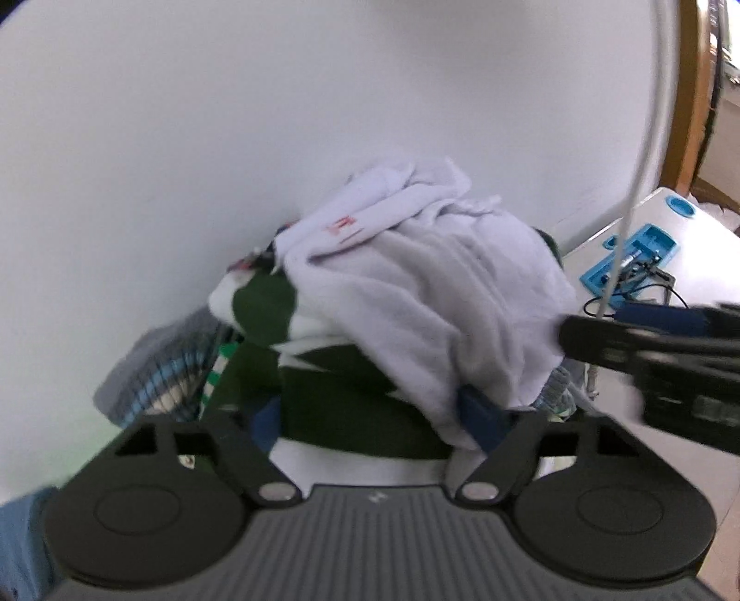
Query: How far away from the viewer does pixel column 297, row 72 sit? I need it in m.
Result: 0.206 m
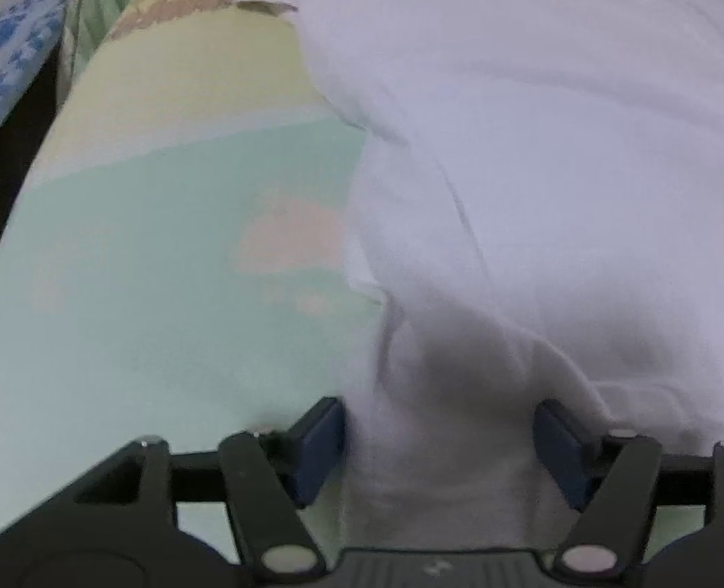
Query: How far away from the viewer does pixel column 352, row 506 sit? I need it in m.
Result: 0.144 m
